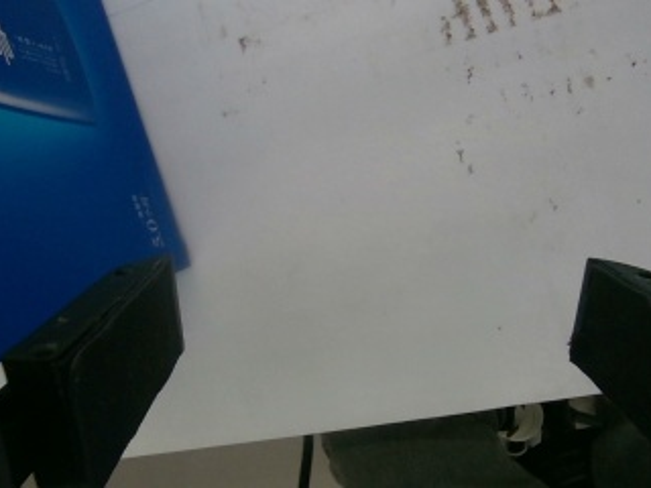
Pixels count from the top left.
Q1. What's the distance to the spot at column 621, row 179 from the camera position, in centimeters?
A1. 24.2 cm.

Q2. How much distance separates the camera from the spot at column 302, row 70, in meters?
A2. The camera is 0.259 m from the spot at column 302, row 70.

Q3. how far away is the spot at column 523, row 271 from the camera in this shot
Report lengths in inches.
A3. About 10.3 in from the camera.

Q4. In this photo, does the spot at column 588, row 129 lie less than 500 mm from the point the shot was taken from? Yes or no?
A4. Yes.

